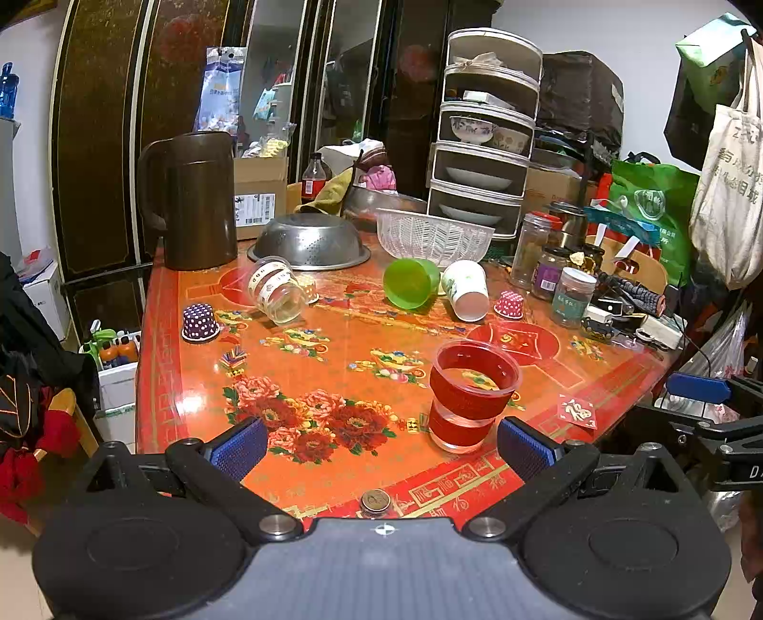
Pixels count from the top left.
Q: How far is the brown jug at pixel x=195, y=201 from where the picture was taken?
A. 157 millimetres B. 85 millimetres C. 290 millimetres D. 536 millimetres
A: D
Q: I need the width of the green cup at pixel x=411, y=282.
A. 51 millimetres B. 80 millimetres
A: B
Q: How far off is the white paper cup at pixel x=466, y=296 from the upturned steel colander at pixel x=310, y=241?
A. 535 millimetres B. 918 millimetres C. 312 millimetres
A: C
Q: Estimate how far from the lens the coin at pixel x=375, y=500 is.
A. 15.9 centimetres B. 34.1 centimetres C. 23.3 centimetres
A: C
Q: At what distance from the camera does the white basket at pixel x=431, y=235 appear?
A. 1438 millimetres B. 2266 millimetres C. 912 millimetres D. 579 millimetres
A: D
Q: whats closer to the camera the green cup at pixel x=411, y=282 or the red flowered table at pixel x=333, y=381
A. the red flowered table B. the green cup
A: A
